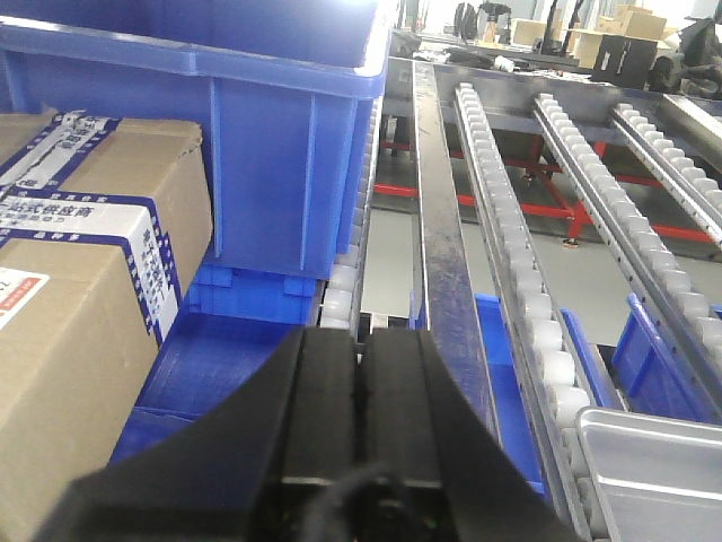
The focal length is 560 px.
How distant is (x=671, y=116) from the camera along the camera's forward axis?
3.163ft

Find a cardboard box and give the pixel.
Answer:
(80, 306)

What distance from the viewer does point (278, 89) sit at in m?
0.351

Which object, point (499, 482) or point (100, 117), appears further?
point (100, 117)

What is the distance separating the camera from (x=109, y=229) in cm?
28.7

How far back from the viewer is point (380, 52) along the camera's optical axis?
375mm

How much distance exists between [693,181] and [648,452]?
0.523 m

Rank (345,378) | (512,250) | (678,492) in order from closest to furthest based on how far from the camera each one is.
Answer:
(345,378)
(678,492)
(512,250)

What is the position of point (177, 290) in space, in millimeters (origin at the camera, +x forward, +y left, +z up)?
(357, 108, -28)

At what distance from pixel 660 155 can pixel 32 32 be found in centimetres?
81.4

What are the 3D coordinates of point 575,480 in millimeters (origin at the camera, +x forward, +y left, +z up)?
(338, -137, -141)

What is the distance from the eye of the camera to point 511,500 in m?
0.067

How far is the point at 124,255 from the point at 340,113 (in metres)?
0.158

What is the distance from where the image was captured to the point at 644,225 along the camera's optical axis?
61.2 centimetres

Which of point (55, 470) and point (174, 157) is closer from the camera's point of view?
point (55, 470)

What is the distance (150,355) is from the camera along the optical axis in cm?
31.8

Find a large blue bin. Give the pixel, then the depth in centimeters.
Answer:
[248,136], 37.2 centimeters

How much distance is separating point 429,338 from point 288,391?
3.4 cm

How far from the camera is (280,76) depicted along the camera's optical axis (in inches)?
13.22
